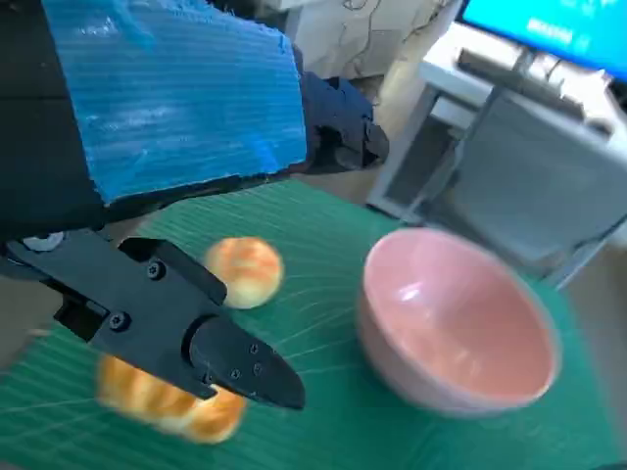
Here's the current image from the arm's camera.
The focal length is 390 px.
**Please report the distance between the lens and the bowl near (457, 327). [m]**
0.433 m

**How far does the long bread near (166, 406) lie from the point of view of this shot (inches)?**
9.8 in

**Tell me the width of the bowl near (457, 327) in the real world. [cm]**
17.6 cm

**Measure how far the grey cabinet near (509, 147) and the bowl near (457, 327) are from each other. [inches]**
28.7 in

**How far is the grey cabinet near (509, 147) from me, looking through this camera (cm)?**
98.2 cm

